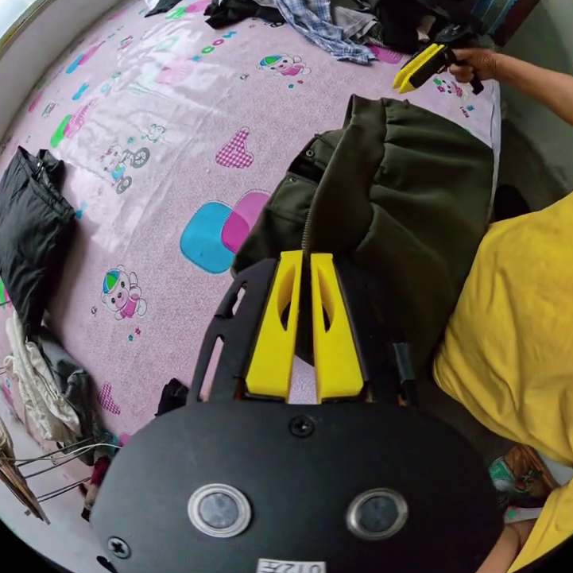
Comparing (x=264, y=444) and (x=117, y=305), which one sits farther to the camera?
(x=117, y=305)

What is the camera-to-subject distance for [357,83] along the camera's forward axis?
15.14 inches

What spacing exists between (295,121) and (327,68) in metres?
0.212

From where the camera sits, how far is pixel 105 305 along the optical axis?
42.1cm

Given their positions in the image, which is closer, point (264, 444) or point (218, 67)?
point (264, 444)

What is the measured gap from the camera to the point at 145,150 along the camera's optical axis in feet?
1.321

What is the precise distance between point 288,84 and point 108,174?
501 millimetres

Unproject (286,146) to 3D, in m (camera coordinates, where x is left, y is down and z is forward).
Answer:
(0.002, -0.282, 0.394)

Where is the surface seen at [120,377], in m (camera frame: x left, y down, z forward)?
(0.395, 0.228, 0.427)

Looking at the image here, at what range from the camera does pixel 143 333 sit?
42.1 cm

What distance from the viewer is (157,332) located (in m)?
0.419

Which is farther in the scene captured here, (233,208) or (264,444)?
(233,208)

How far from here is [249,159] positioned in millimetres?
402

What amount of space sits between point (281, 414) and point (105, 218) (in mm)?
590

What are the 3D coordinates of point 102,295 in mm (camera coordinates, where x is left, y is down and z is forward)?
(432, 34, 420)

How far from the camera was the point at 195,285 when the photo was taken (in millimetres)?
414

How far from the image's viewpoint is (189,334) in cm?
41.8

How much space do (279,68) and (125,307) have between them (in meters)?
0.682

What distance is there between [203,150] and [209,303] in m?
0.322

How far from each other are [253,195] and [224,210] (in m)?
0.065

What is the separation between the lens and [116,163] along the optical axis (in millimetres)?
405
